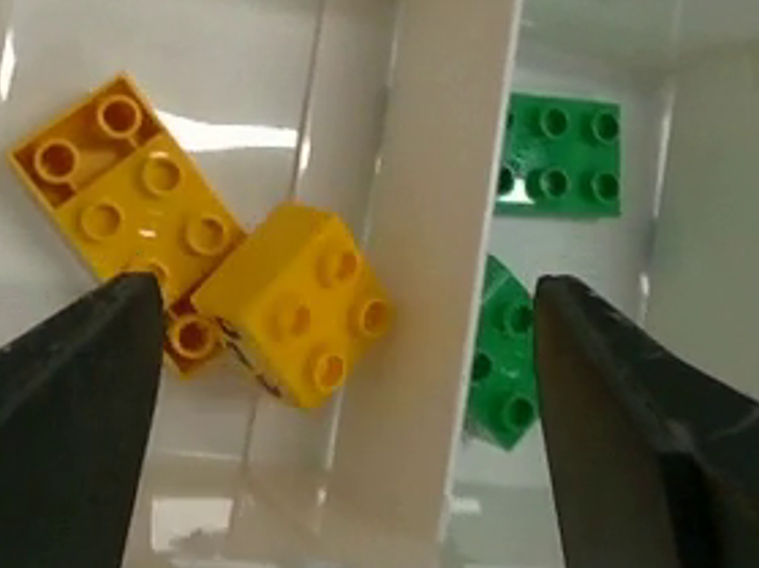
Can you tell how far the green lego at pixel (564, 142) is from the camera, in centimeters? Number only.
28.2
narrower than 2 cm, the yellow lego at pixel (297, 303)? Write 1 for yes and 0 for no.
0
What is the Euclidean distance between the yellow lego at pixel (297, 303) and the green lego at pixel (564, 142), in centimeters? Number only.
9.6
